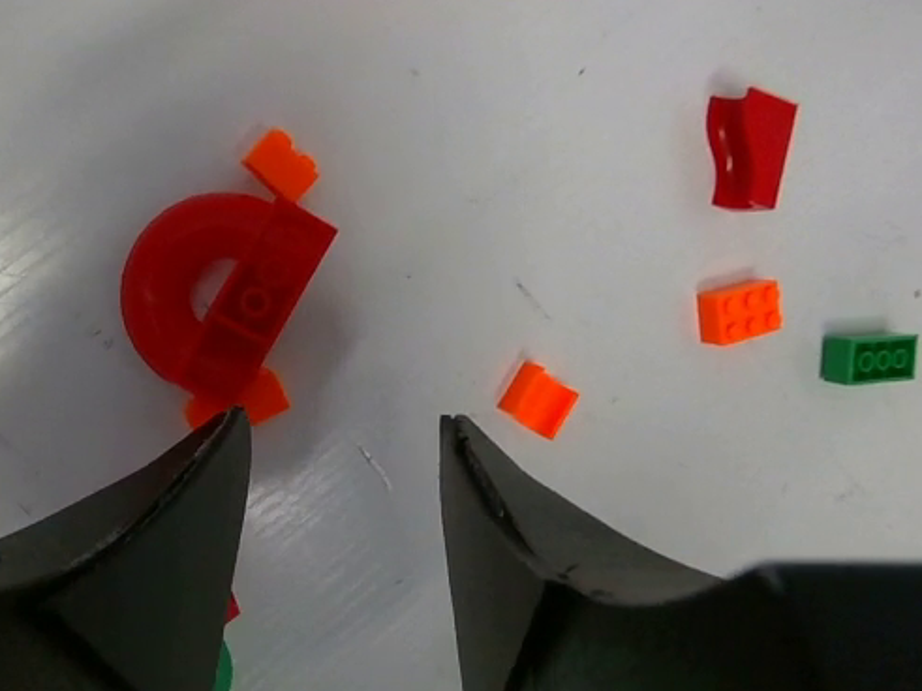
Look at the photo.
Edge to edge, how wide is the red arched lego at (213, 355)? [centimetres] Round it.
4 centimetres

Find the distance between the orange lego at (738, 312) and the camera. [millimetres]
225 millimetres

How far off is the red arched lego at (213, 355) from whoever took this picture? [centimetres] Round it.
16 centimetres

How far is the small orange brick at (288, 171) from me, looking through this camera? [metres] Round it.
0.18 metres

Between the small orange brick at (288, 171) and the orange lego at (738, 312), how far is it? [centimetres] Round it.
15 centimetres

